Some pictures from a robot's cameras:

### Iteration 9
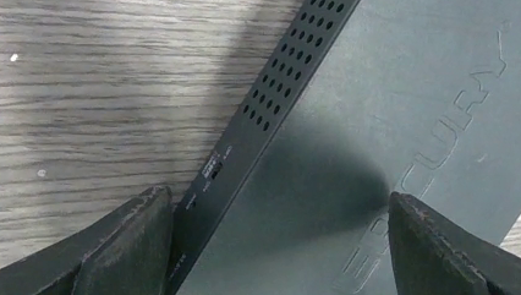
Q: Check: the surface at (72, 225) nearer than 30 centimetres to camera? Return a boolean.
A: true

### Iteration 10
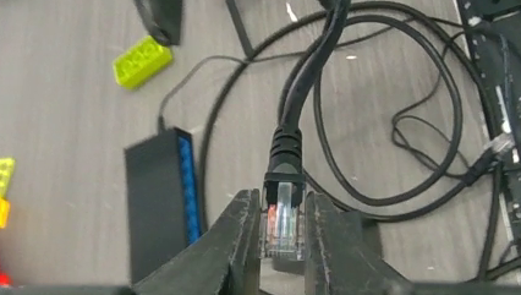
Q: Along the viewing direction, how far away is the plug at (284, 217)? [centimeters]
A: 12.9 centimetres

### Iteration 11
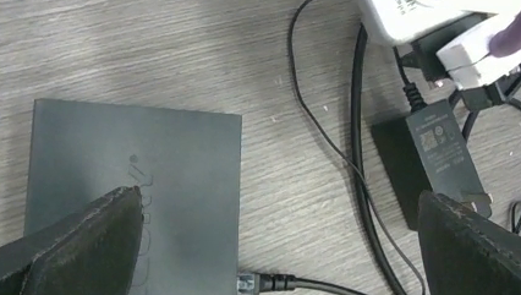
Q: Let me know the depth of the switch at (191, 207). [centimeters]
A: 26.4 centimetres
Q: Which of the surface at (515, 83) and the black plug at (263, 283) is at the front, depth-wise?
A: the surface at (515, 83)
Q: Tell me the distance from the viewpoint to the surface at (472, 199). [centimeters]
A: 29.3 centimetres

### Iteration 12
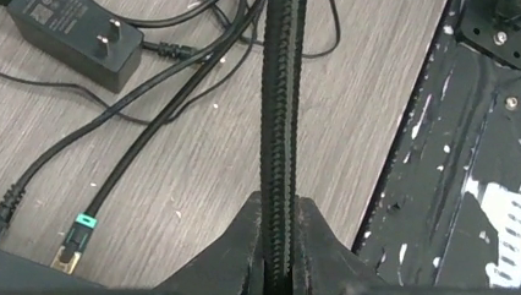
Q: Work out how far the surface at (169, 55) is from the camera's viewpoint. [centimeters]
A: 36.0 centimetres
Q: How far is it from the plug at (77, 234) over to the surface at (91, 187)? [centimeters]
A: 3.4 centimetres
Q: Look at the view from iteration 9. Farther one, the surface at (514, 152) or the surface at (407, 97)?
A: the surface at (514, 152)
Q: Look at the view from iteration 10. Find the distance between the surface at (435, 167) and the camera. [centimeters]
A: 38.9 centimetres
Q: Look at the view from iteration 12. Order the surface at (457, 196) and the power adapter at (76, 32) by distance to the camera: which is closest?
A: the power adapter at (76, 32)
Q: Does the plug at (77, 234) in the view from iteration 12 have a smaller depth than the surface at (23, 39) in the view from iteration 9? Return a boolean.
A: false
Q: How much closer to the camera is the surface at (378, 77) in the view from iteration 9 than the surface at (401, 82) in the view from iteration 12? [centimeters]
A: 26.9 centimetres
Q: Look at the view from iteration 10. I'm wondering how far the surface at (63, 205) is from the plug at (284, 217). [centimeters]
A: 52.0 centimetres
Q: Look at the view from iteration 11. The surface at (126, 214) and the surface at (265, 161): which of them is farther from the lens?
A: the surface at (265, 161)
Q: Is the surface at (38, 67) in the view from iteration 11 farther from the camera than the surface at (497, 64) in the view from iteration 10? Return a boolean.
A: false
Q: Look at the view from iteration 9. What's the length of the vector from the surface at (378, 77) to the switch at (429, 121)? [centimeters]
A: 2.3 centimetres
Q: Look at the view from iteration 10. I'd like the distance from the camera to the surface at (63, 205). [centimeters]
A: 59.6 centimetres
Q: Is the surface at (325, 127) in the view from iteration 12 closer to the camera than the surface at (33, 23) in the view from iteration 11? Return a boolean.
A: false
